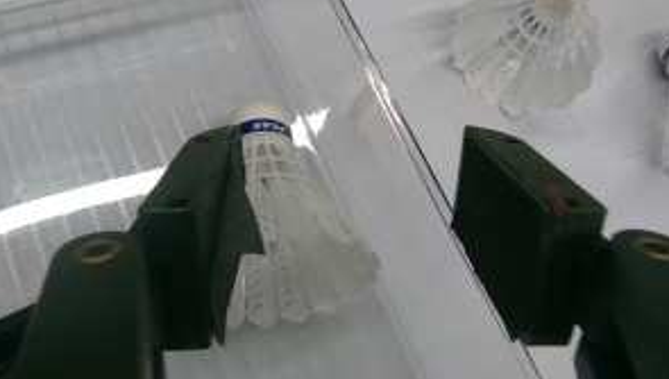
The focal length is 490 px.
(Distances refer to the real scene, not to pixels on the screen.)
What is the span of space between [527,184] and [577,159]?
17.4 cm

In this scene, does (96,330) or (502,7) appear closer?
(96,330)

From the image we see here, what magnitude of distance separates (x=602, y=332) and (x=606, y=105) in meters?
0.21

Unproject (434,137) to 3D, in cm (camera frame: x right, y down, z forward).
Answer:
(4.5, -2.4, 22.6)

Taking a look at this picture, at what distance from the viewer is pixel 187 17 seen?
0.22 metres

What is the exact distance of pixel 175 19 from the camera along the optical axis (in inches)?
8.60

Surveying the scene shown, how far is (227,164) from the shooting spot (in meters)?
0.10

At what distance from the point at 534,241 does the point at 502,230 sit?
0.035 feet

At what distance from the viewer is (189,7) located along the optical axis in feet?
0.73

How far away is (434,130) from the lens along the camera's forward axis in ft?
0.75

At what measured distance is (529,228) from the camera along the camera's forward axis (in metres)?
0.09

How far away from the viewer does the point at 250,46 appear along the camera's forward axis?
0.22 m

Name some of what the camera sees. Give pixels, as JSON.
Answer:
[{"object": "clear plastic tray", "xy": [51, 130]}, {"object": "white shuttlecock", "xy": [293, 232]}]

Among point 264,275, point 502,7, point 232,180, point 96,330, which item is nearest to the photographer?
point 96,330

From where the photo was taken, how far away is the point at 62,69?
0.20 m

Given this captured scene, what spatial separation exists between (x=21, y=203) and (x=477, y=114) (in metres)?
0.20

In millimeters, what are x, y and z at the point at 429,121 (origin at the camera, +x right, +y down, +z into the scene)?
(44, -31, 228)
